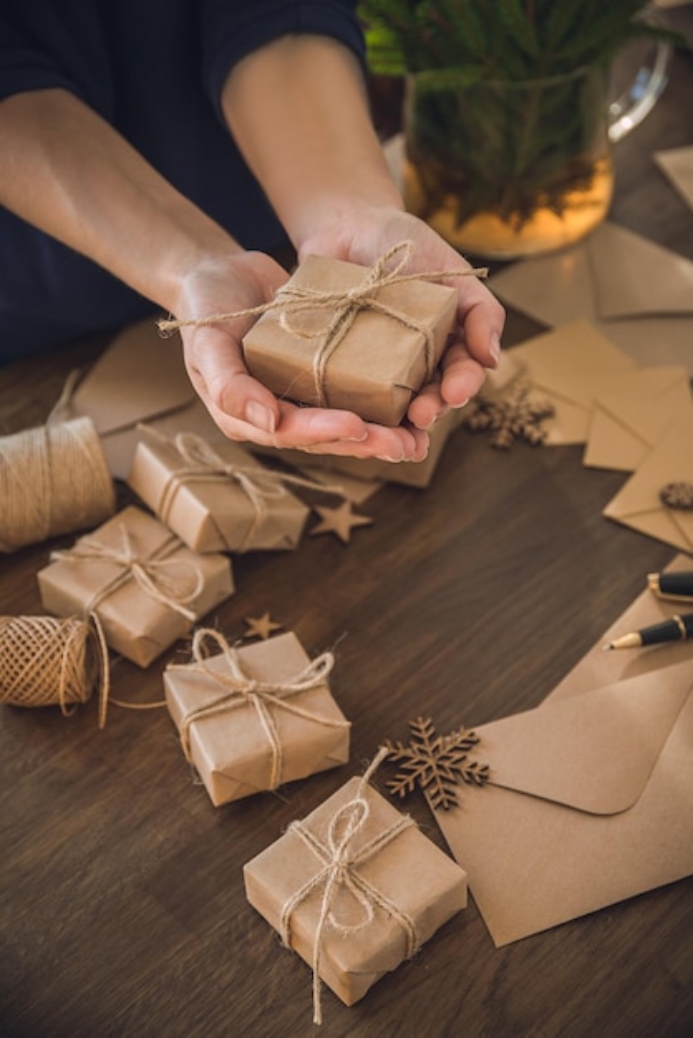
(1) What's the camera depth reading for the wrapped gift box with twine at x=353, y=887 (meters)? Digits only.
Solution: 0.797
(2) Do you think the glass vase or the wooden snowflake ornament at x=435, y=763 is closer to the camera?
Solution: wooden snowflake ornament
(3) Depth-wise, the kraft paper envelope at x=140, y=393 or the spot at x=206, y=858: which comes first?
Solution: spot at x=206, y=858
(4) Tell me the distance between the camera and the spot at x=425, y=798. Report lengths in meters. Digits only.
Solution: 0.864
(5) Depth reading at the spot at x=103, y=659 (meters)? Digits only.
Solution: 0.904
(6) How far is the wooden snowflake ornament at x=435, y=763 from the wrapped gift box with twine at x=353, y=887 (meters)? Digits only.
Solution: 0.095
(7) Could you estimate how far the spot at x=403, y=715 is from the camera (meters)? Digits only.
Solution: 0.897
